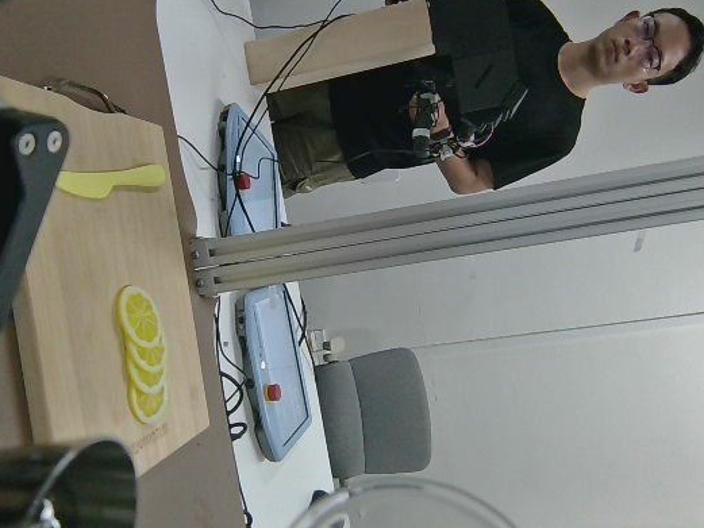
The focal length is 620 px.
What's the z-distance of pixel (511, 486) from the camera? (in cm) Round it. 265 centimeters
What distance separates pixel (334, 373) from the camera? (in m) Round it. 2.23 meters
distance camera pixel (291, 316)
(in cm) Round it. 126 centimeters
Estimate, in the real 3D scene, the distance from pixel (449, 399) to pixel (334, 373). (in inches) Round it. 26 inches
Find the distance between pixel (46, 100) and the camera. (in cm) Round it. 49 centimeters
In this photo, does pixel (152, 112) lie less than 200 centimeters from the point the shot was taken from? yes
